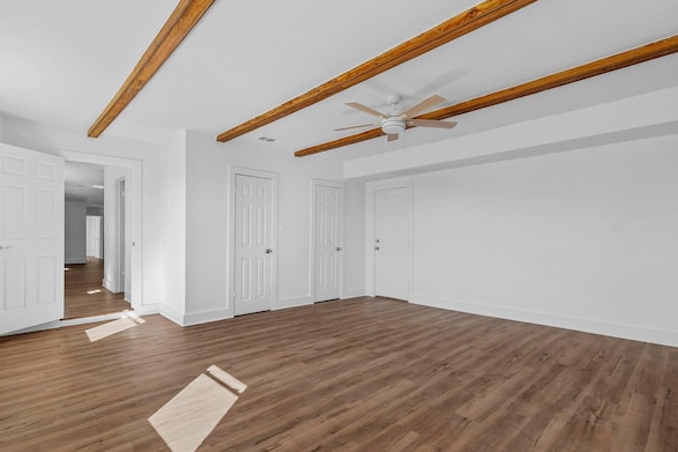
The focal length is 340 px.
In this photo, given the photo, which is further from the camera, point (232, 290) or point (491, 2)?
point (232, 290)

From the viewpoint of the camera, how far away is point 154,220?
5.37 m

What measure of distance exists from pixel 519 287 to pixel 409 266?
1.90 m

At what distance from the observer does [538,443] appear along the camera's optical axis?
2087 millimetres

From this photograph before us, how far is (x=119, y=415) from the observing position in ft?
7.66

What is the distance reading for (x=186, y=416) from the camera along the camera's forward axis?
233cm

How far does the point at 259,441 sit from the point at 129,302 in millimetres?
4817

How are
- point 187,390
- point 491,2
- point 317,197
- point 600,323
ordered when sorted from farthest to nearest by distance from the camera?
point 317,197 > point 600,323 > point 187,390 > point 491,2

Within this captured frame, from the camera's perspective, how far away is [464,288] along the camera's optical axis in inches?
224

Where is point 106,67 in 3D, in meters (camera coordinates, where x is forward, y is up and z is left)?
(2.99, 1.38, 2.02)

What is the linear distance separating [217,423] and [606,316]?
15.5 feet

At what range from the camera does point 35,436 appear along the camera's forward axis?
6.87 feet

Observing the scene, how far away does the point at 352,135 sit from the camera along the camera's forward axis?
4837mm

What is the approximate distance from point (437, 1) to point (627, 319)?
4.43 metres

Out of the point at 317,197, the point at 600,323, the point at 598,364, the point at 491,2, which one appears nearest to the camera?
the point at 491,2

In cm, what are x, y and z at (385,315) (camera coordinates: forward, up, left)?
(541, -141, -73)

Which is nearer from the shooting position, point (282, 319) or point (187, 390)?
point (187, 390)

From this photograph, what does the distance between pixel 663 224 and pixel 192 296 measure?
598 cm

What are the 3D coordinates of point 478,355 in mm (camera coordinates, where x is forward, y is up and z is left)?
(3605, -1364, -1471)

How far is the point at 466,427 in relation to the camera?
2249 mm

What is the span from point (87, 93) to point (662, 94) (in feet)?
19.1

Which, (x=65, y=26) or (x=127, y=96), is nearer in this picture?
(x=65, y=26)

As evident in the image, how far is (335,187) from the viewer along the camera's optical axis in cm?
670
